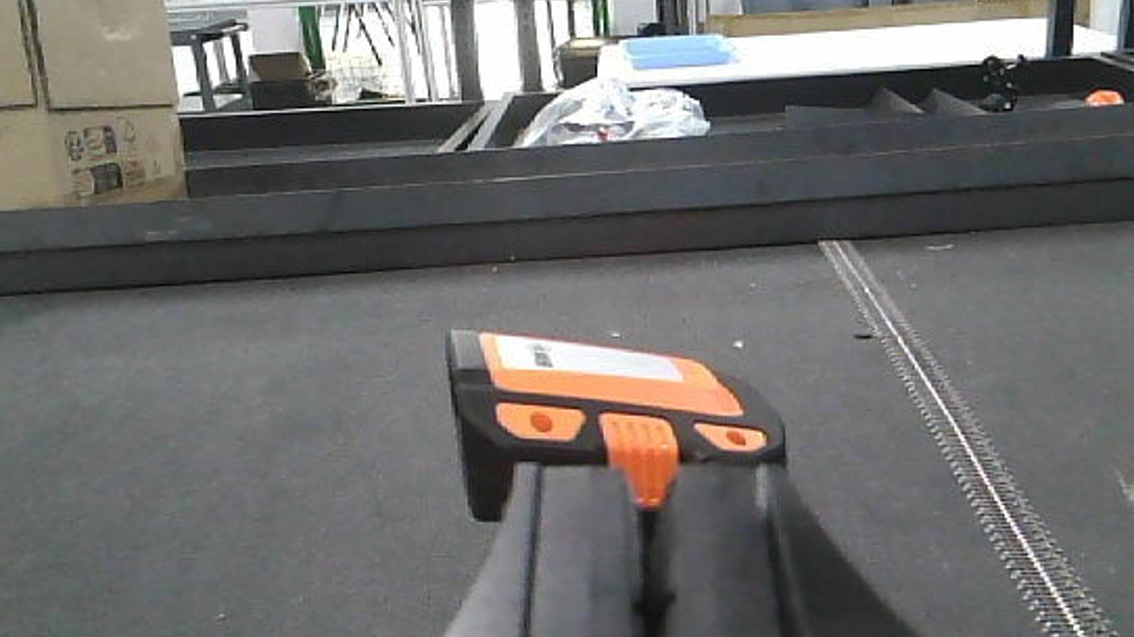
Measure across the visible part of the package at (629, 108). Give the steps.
Physical size ≈ 25.1 cm
Edges: (540, 113), (698, 105)
Size in the image = sqrt((698 - 540)^2 + (113 - 105)^2) = 158 px
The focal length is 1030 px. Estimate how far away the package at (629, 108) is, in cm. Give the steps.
Depth = focal length * physical size / size in the image = 1030 * 25.1 / 158 = 163.6 cm
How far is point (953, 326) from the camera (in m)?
0.730
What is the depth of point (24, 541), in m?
0.553
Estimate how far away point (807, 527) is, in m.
0.099
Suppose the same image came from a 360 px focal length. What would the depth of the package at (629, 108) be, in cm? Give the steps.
Depth = focal length * physical size / size in the image = 360 * 25.1 / 158 = 57.2 cm
